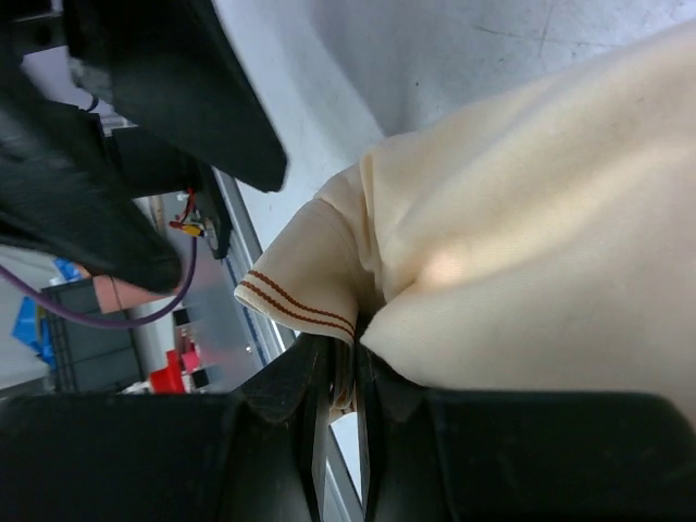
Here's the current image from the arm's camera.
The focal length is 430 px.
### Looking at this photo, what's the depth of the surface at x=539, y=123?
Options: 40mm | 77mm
77mm

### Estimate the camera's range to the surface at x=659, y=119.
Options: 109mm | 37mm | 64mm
64mm

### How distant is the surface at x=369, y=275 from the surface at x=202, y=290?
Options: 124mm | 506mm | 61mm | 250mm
506mm

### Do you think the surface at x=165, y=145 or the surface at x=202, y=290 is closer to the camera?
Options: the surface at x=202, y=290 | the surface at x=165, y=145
the surface at x=165, y=145

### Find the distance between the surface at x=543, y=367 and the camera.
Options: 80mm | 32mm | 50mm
80mm

